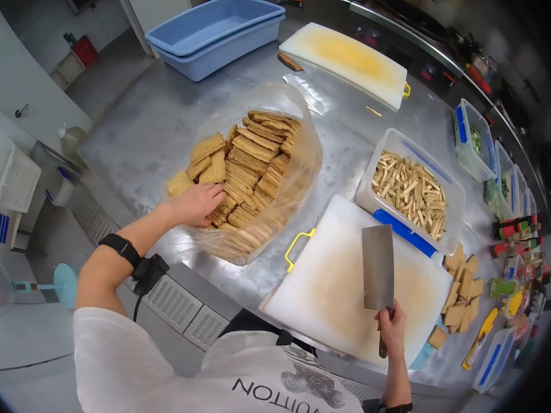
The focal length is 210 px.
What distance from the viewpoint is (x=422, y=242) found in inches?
17.72

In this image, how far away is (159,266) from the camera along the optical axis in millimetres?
295

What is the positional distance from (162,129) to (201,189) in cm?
34.3

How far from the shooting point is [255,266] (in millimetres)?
508

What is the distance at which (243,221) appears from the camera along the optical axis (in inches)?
18.48

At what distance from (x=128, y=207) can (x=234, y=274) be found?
1.240 feet

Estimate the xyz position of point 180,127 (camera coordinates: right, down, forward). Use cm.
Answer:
(-29.6, -24.9, 58.6)

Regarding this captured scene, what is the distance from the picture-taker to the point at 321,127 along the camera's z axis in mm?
616

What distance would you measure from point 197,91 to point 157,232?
0.561 m

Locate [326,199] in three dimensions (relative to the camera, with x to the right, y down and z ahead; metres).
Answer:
(0.136, -0.018, 0.560)

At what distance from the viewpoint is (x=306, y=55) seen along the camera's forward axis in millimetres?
698

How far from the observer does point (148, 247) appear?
0.295m

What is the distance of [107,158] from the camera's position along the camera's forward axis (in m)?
0.558

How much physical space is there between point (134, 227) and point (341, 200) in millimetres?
486

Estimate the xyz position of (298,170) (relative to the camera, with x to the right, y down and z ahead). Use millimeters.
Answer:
(40, -60, 357)

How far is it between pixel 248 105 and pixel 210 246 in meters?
0.431

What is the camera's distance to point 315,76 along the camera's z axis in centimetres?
66.8

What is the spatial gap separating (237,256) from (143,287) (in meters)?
0.224
